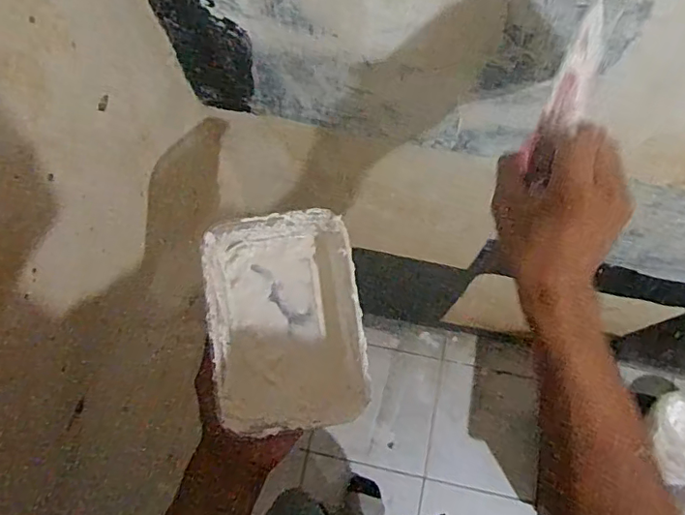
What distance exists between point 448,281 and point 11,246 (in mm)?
1166

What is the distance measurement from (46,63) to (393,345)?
1.180 m

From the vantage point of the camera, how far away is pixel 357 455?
1.343 meters

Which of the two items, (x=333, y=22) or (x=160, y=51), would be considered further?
(x=160, y=51)

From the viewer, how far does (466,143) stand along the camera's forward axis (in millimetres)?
590

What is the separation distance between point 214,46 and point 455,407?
1.082 meters

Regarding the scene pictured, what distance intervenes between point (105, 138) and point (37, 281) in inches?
5.33

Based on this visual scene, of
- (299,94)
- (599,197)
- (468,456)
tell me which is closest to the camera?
(599,197)

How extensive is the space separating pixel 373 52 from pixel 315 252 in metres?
0.187

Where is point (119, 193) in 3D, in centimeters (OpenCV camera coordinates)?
(-20.5, -5.9, 49.7)

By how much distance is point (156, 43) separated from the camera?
50.0 centimetres

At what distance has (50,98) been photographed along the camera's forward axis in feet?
1.224

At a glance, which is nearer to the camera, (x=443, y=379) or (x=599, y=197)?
(x=599, y=197)

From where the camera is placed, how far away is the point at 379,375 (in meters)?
1.415

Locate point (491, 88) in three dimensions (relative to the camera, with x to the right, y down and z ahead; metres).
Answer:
(0.137, -0.155, 0.496)

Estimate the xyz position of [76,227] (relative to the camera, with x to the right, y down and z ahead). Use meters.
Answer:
(-0.214, -0.025, 0.434)

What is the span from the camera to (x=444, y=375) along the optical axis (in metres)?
1.379

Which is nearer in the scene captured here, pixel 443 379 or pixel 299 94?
pixel 299 94

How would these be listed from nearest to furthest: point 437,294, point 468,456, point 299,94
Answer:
point 299,94, point 468,456, point 437,294

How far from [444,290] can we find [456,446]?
15.17 inches

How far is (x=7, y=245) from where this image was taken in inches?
14.09

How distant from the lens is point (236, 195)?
785 millimetres

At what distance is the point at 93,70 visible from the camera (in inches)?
16.29
